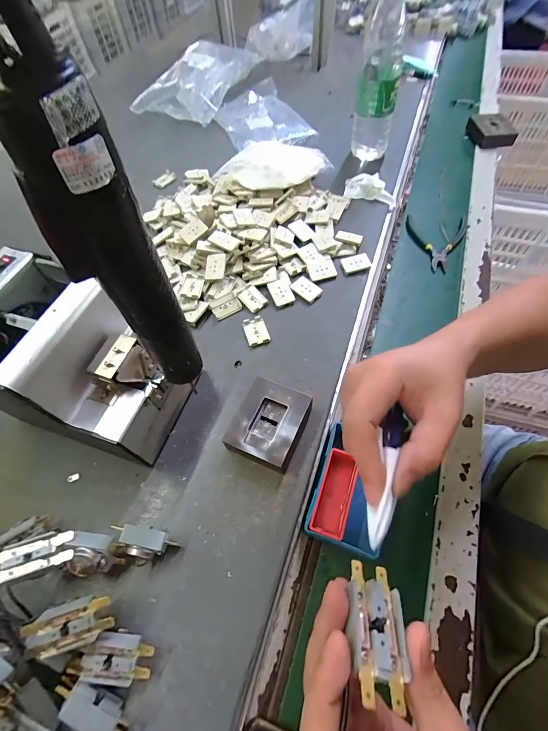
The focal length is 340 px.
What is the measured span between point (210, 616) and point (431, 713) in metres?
0.187

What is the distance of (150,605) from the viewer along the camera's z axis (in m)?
0.297

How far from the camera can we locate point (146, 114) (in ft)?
2.252

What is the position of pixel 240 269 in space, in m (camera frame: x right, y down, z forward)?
(-0.047, -0.133, 0.472)

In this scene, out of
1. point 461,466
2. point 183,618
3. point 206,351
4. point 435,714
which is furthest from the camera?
point 206,351

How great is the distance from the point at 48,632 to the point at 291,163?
599 mm

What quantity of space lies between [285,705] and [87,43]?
2440 millimetres

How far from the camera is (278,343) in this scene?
426 mm

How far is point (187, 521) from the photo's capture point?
0.329 meters

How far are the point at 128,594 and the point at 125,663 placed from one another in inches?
1.93

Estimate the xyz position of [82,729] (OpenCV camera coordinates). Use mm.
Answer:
(-130, 246, 236)

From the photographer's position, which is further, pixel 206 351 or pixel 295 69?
pixel 295 69

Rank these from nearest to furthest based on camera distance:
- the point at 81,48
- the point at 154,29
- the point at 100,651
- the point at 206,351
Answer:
the point at 100,651, the point at 206,351, the point at 81,48, the point at 154,29

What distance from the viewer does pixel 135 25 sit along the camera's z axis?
1773 millimetres

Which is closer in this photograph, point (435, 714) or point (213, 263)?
point (435, 714)

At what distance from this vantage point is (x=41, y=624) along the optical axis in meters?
0.255

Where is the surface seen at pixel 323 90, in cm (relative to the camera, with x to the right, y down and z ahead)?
(11.4, -63.5, 78.6)

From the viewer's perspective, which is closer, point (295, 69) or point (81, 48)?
point (295, 69)

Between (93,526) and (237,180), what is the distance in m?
0.502

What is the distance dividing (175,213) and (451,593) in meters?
0.584

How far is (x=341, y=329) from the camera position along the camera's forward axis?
438 mm

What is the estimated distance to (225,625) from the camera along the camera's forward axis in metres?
0.288

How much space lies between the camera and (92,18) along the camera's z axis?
1.632m
